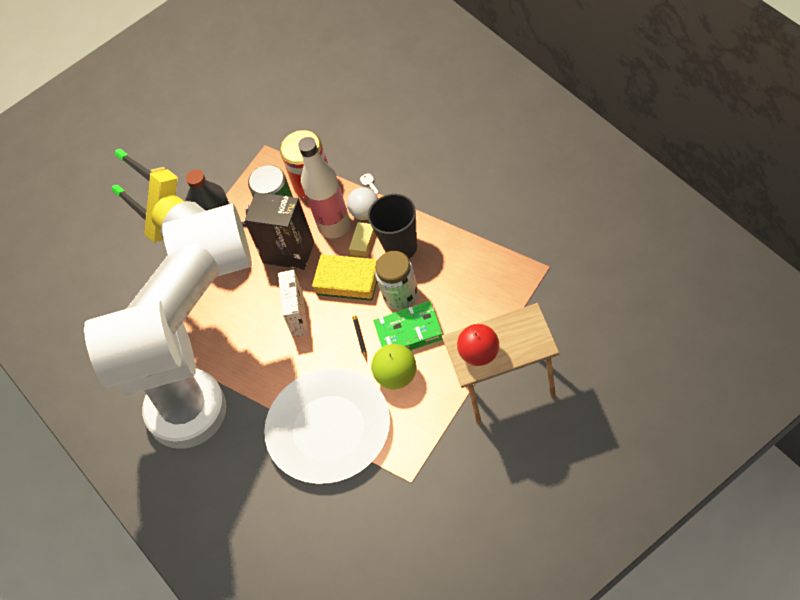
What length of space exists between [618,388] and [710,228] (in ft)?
1.112

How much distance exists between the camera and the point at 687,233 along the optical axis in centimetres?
231.3

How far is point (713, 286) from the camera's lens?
2.252 metres

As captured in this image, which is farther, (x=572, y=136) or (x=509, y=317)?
(x=572, y=136)

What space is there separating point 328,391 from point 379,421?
0.107 metres

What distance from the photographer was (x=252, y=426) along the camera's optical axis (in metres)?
2.246

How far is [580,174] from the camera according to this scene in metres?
2.410

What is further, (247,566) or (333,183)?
(333,183)

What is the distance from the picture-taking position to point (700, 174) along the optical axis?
7.562 ft

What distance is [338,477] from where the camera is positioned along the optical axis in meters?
2.155

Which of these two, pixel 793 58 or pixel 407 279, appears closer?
pixel 793 58

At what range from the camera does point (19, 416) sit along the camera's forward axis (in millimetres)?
3078

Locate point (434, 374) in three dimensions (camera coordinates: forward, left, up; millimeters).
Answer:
(2244, -56, -121)

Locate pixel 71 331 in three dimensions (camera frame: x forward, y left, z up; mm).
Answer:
(2399, 572, -55)

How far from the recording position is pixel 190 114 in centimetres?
262.0

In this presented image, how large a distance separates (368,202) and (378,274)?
187mm

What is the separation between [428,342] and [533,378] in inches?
7.27

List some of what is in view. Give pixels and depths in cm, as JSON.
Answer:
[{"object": "plate", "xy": [327, 426], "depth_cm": 221.9}, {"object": "box", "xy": [279, 230], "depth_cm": 229.6}]
